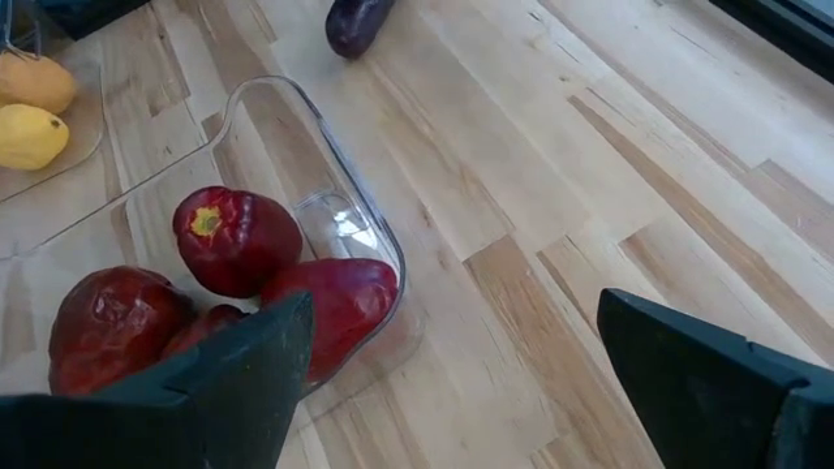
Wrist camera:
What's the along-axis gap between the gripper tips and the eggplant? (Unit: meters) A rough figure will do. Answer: 0.30 m.
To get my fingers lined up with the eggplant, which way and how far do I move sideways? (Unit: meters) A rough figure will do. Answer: Should be 0.07 m left.
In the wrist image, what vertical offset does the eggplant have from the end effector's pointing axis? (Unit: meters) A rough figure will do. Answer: Move 0.10 m up.
